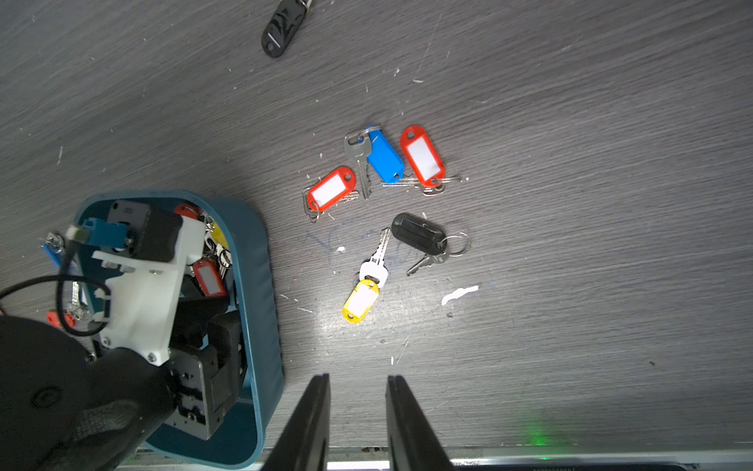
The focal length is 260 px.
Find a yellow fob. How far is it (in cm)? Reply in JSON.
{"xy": [362, 298], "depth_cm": 25.0}
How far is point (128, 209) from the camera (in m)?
0.169
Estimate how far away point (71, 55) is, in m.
0.276
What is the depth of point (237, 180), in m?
0.261
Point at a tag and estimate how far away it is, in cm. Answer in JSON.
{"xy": [424, 161], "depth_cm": 21.2}
